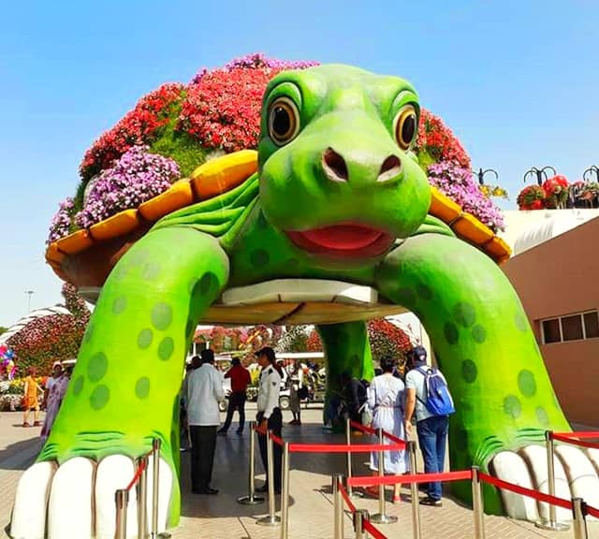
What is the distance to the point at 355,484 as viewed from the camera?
328 cm

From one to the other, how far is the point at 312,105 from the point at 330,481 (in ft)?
13.3

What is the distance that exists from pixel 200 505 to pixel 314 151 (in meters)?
3.34

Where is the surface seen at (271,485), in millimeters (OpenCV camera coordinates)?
(-220, 1720, 5066)

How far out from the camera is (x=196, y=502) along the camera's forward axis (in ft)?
18.5

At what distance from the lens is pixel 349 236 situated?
4.04m

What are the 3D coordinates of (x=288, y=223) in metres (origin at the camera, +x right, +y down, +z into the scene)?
(-0.07, -0.29, 4.02)

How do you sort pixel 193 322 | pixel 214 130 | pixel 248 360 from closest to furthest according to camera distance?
pixel 193 322 → pixel 214 130 → pixel 248 360

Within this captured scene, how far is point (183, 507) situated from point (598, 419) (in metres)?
9.19

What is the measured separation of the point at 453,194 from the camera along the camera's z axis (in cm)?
682

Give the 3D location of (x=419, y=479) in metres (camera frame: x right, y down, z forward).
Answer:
(0.65, 1.14, 3.46)

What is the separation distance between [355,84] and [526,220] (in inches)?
939

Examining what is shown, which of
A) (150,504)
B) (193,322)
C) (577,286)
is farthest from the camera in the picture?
(577,286)

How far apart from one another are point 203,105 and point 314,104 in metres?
2.43

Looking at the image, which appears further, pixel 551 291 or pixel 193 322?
pixel 551 291

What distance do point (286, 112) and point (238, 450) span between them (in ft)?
19.2

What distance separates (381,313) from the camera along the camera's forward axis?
26.4ft

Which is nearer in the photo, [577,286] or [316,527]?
[316,527]

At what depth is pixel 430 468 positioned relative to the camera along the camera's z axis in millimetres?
5605

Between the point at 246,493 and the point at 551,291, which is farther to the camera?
the point at 551,291

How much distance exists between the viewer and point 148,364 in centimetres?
490

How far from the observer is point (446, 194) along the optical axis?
6797 millimetres

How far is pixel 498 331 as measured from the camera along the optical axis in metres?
5.26
